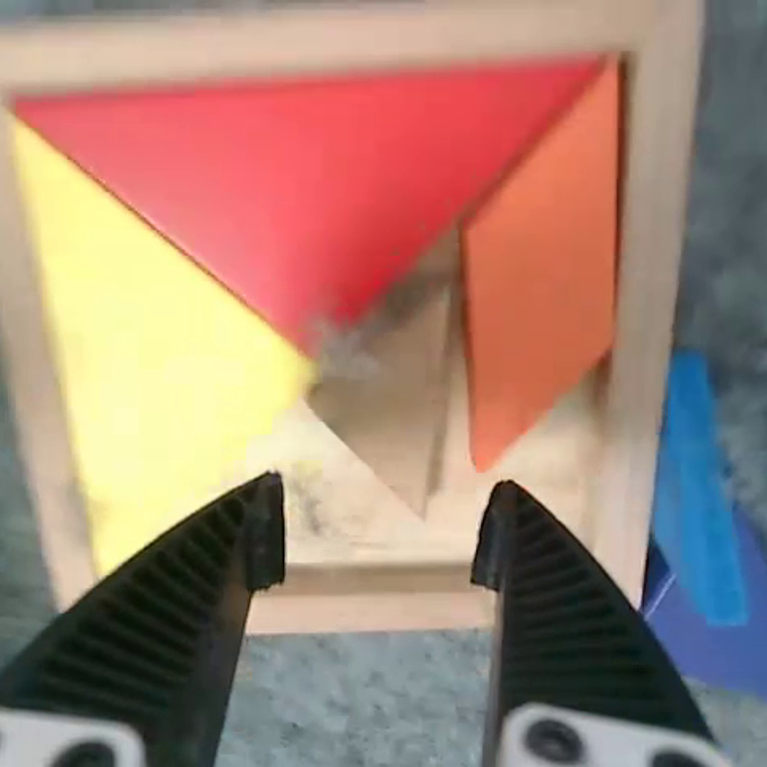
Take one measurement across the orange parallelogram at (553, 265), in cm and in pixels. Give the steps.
Actual size ≈ 2.7 cm
Opposite edges: (463, 264), (617, 267)
Apparent size = √((617 - 463)² + (267 - 264)²) = 154 px
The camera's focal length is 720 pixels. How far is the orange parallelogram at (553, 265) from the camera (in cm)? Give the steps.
Distance = focal length × actual size / apparent size = 720 × 2.7 / 154 = 12.6 cm
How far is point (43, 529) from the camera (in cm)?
15.5
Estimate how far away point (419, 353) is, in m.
0.137
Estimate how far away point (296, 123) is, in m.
0.123
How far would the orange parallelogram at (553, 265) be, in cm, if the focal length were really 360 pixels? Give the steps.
Distance = focal length × actual size / apparent size = 360 × 2.7 / 154 = 6.3 cm
